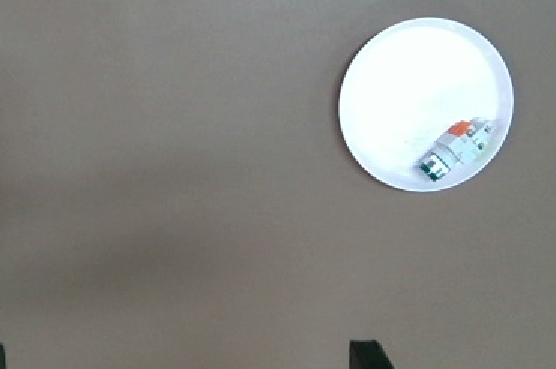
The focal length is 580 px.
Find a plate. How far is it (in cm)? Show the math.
Position in the image: (429, 75)
Edges: (338, 104), (513, 104)
Apparent span = 513 - 338 = 175 px
Real span: about 18.6 cm
Distance = focal length * real span / apparent span = 580 * 18.6 / 175 = 61.6 cm
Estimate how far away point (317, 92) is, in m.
0.631
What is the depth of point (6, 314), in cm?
67.1
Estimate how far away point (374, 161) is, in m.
0.632
